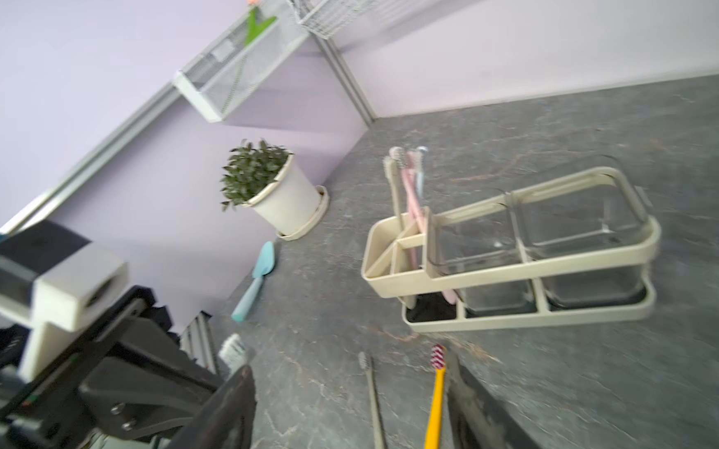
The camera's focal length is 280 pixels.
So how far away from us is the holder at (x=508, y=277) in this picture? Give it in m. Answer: Close to 0.234 m.
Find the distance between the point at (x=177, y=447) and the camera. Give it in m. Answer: Approximately 0.061 m.
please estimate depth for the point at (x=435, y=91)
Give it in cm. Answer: Approximately 65.1 cm.
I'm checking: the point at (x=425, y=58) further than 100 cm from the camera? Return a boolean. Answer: false
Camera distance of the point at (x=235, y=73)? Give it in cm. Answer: Estimated at 52.9 cm.
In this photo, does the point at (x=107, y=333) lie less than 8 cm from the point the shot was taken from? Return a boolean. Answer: false
